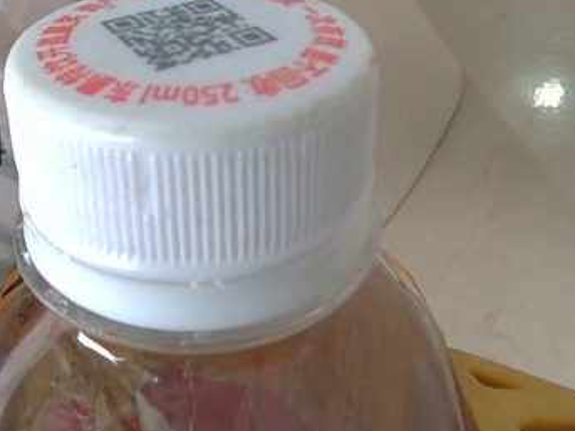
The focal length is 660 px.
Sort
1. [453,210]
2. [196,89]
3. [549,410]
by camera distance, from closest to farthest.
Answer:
[196,89], [549,410], [453,210]

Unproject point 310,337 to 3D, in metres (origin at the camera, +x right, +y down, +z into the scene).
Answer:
(0.002, 0.012, 0.066)

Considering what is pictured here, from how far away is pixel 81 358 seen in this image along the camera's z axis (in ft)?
0.206

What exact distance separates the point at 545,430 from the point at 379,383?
2.1 cm

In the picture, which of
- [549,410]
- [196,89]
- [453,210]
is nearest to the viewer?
[196,89]

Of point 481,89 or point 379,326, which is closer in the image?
point 379,326

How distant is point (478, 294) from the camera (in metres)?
0.479

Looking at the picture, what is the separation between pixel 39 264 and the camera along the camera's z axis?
63 mm

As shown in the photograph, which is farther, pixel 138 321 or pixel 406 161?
pixel 406 161

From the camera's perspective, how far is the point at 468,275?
0.490m

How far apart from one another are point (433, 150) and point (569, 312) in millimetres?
166

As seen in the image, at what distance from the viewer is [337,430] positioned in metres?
0.065

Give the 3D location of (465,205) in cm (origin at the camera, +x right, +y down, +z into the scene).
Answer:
(13.2, -0.9, 51.6)

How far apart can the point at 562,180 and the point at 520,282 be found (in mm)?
77

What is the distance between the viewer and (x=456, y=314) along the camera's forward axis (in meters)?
0.484

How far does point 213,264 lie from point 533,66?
0.522 meters

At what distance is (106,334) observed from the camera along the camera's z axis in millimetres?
62

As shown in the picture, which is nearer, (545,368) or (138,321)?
(138,321)

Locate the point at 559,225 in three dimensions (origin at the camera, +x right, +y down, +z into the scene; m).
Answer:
(0.178, 0.005, 0.464)

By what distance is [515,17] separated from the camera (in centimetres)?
55.8

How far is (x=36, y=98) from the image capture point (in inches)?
2.25
